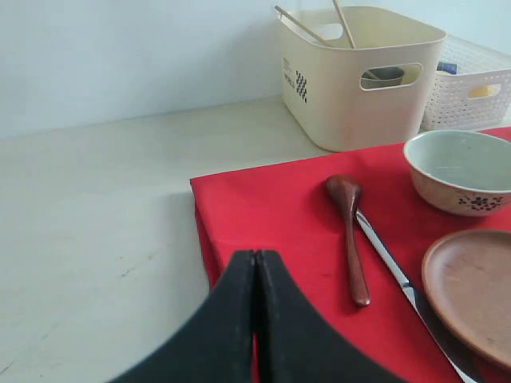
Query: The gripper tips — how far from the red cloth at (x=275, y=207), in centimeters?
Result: Roughly 30.9 cm
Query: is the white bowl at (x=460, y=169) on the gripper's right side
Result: Yes
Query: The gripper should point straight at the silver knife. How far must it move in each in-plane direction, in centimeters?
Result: Right 14.3 cm and down 14.9 cm
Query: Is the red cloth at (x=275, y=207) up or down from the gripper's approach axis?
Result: Down
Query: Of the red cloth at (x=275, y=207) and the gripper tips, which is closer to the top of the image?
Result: The red cloth at (x=275, y=207)
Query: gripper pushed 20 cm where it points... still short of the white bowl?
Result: Yes
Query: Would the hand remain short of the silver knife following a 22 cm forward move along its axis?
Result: No
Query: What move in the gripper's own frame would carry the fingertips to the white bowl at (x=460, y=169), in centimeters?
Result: Right 23.6 cm, down 8.4 cm and forward 32.8 cm
